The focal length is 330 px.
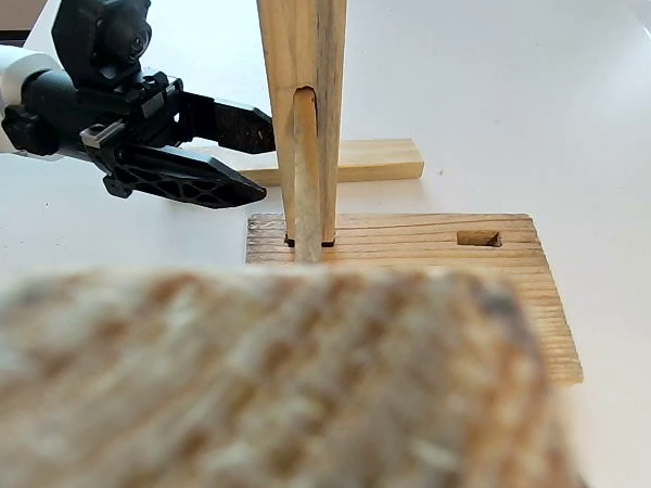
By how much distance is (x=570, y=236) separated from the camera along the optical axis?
0.285m

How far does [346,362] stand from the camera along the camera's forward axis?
0.084m

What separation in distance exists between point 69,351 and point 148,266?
0.615 ft

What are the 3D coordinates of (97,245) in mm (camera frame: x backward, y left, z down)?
(-262, 185, 1)

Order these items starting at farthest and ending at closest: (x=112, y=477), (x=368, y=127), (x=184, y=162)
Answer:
1. (x=368, y=127)
2. (x=184, y=162)
3. (x=112, y=477)

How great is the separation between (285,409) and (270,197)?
232 mm

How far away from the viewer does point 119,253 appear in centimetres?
26.0

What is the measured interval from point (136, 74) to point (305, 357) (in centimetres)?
18.3

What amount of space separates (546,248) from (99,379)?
1.023 feet

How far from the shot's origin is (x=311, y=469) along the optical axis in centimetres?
6.4

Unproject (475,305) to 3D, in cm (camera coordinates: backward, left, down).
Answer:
(-9.4, -4.2, 1.7)

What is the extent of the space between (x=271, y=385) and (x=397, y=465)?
0.117 feet

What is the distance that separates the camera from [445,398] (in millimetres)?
77

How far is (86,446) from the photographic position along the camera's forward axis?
0.236 feet

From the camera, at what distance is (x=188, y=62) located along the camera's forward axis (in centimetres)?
36.7

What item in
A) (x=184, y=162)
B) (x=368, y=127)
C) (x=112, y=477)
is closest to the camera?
(x=112, y=477)

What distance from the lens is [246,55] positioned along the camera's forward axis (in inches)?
14.75

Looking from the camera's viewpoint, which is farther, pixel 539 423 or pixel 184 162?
pixel 184 162

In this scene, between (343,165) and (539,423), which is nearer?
(539,423)

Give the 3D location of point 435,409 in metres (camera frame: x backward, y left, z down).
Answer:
(-0.075, -0.025, 0.038)

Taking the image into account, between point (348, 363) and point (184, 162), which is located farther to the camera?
point (184, 162)

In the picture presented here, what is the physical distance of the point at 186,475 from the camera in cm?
7.0

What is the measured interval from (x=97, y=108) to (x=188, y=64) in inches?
8.98
